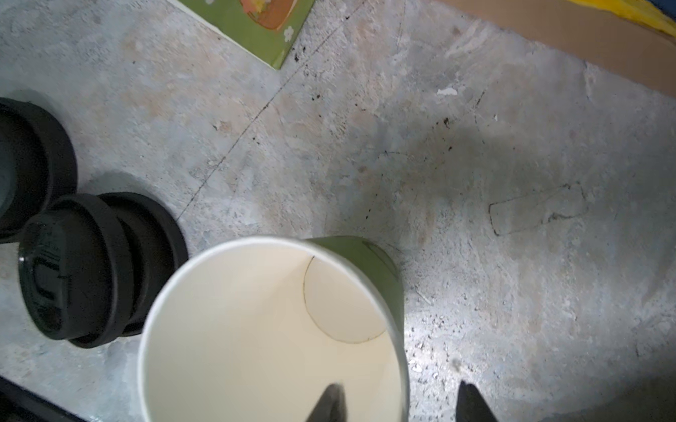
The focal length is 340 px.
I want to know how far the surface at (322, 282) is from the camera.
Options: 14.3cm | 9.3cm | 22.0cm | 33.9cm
22.0cm
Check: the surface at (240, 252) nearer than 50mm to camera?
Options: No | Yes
No
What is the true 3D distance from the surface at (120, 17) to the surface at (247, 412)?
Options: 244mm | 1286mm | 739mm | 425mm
244mm
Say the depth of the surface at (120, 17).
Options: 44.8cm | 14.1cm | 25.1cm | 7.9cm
25.1cm
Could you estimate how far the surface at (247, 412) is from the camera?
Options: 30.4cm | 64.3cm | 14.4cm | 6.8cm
14.4cm
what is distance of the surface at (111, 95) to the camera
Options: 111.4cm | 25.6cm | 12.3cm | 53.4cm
25.6cm
